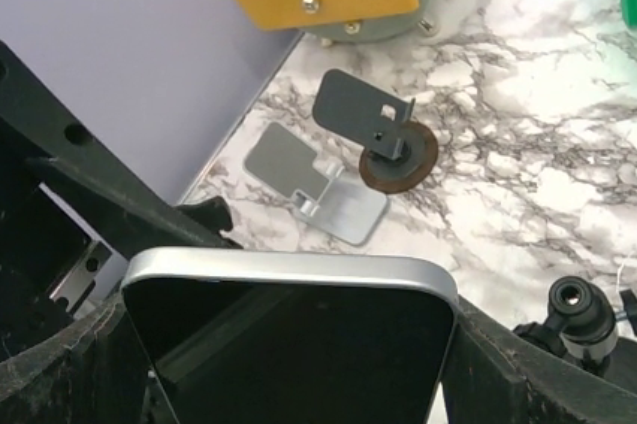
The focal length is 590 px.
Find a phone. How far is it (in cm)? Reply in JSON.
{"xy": [299, 362], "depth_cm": 13.3}
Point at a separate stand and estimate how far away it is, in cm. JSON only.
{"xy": [332, 202], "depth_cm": 67.7}
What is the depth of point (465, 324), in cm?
12.0
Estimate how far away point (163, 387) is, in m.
0.15
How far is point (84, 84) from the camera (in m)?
0.72
